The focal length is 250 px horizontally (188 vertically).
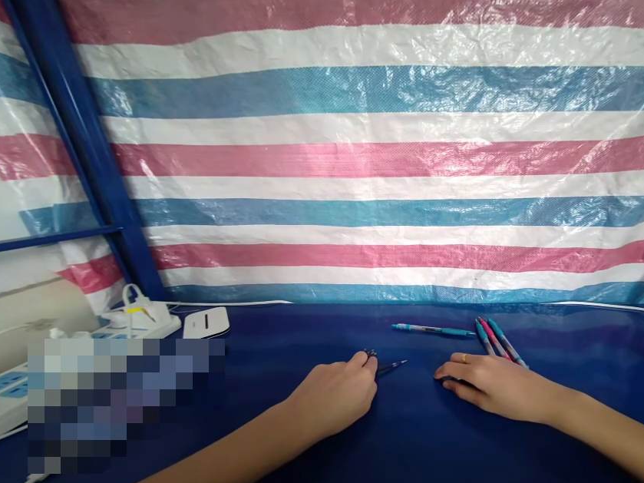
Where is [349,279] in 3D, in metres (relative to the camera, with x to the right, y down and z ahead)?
(0.064, 0.117, 0.584)

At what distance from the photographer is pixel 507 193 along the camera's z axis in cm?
39.3

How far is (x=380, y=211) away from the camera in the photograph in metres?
0.478

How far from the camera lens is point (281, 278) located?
63.4 cm

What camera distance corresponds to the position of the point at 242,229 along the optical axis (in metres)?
0.615

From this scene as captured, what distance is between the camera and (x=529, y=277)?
1.393 feet

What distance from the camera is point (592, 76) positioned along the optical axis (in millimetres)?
260

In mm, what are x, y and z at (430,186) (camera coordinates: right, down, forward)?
(198, -136, 421)

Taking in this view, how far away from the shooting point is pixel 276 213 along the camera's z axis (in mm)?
575

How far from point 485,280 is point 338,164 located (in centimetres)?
43.4

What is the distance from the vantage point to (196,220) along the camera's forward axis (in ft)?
2.048

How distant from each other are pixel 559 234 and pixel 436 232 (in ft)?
0.796

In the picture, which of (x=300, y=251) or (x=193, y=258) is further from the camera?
(x=193, y=258)

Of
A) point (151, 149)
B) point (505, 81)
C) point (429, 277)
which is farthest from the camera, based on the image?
point (151, 149)

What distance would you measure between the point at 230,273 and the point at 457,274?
525 millimetres

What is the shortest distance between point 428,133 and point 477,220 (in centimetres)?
23.9

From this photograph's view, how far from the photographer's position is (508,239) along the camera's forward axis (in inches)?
16.71

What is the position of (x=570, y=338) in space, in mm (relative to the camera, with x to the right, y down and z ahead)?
(563, 305, 436)

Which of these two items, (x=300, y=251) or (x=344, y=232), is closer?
(x=344, y=232)

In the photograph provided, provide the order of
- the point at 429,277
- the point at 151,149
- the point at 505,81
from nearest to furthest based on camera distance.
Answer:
the point at 505,81 → the point at 429,277 → the point at 151,149

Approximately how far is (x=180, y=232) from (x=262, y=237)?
17.8 centimetres

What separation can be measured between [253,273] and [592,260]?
2.430ft
